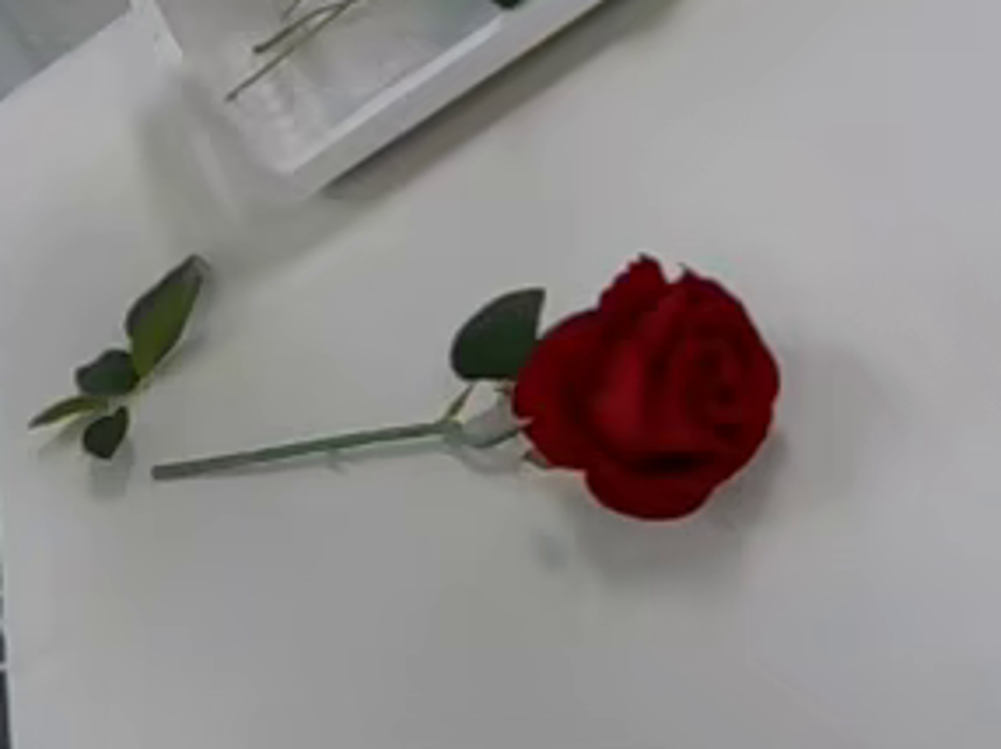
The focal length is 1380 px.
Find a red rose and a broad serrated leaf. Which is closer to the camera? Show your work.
Red rose: pixel (656, 397), depth ≈ 46.7 cm
Broad serrated leaf: pixel (498, 344), depth ≈ 56.3 cm
Compare the depths: 46.7 < 56.3
Answer: red rose
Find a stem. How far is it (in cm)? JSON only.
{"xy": [386, 435], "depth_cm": 60.6}
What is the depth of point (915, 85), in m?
0.599
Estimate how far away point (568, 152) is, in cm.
69.1
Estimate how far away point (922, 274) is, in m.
0.521
